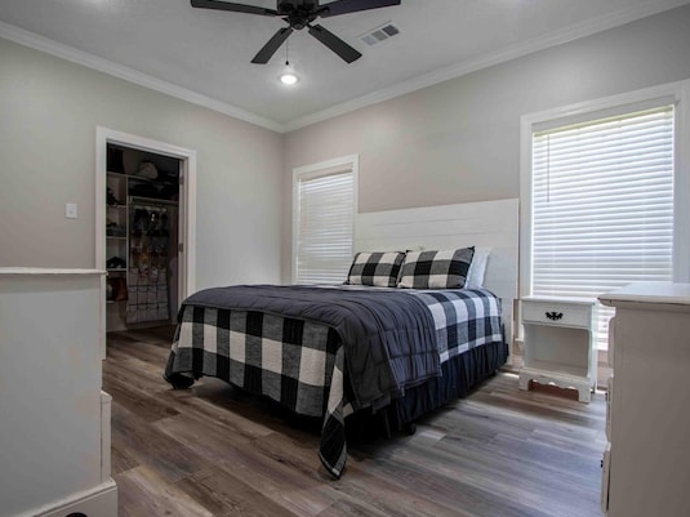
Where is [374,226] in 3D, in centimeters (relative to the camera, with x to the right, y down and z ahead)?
(31, -34, 413)

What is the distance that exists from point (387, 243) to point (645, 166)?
2.13m

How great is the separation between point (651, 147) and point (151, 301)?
5486 millimetres

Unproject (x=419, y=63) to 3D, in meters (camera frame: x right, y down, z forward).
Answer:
(0.67, -1.77, 3.54)

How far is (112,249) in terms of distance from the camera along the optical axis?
4.79 metres

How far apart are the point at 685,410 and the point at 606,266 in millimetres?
2242

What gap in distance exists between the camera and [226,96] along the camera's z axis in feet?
13.7

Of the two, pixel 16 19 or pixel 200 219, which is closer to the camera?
pixel 16 19

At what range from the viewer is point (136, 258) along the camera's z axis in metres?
5.00

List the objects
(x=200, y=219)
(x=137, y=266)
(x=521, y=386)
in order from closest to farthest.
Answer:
1. (x=521, y=386)
2. (x=200, y=219)
3. (x=137, y=266)

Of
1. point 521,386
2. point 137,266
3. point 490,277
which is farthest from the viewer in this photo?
point 137,266

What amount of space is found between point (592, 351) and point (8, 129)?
14.9 feet

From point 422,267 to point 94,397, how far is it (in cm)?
245

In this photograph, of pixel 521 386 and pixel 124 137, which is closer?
pixel 521 386

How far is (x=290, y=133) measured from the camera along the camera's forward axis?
199 inches

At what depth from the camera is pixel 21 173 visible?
9.76 ft

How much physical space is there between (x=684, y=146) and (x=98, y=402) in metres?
3.49

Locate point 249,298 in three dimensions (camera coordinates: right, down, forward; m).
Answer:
(-0.56, 0.23, 2.22)

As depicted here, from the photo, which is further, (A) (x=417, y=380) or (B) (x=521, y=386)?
(B) (x=521, y=386)

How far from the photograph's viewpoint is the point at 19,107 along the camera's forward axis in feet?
9.74

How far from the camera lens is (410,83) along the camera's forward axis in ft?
12.7

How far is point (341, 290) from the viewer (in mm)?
2549

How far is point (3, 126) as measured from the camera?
2888 millimetres
